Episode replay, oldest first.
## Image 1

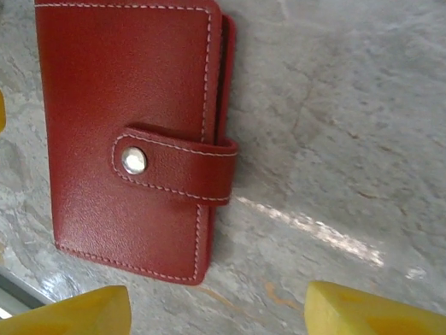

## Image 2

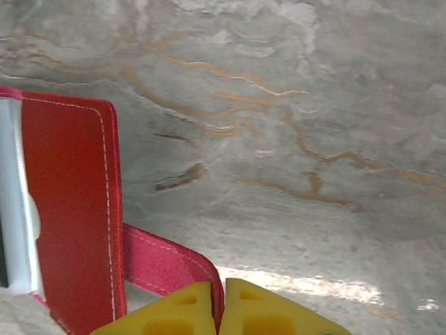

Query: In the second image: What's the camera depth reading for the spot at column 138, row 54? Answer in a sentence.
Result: Its depth is about 13.2 centimetres.
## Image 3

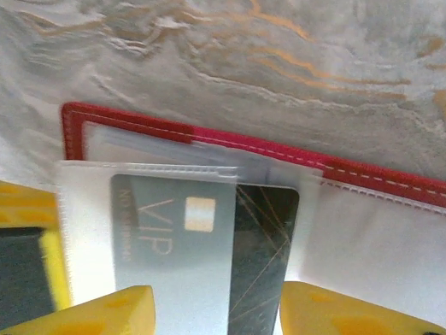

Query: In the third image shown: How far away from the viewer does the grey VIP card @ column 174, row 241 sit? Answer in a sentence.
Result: It's 10.7 centimetres away.
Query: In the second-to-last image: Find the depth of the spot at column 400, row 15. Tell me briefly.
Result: 10.6 centimetres, roughly.
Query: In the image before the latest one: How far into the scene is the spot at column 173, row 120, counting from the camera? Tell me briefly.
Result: Maybe 13.2 centimetres.
